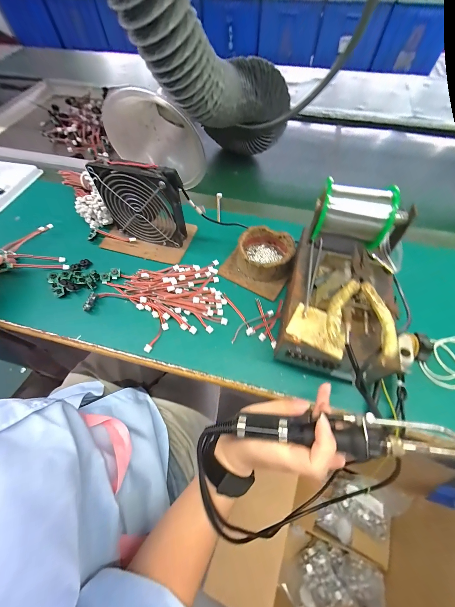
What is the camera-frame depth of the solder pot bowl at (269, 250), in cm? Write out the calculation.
Edge pixels: (236, 253), (295, 253)
True size parallel to the image plane ≈ 9.1 cm
Size in the image = 295 - 236 = 59 px
Focal length ≈ 230 px
Depth = focal length × true size / size in the image = 230 × 9.1 / 59 = 35.5 cm
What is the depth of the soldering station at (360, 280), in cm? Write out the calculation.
Edge pixels: (352, 187), (352, 383)
True size parallel to the image plane ≈ 23.5 cm
Size in the image = 383 - 187 = 196 px
Depth = focal length × true size / size in the image = 230 × 23.5 / 196 = 27.6 cm
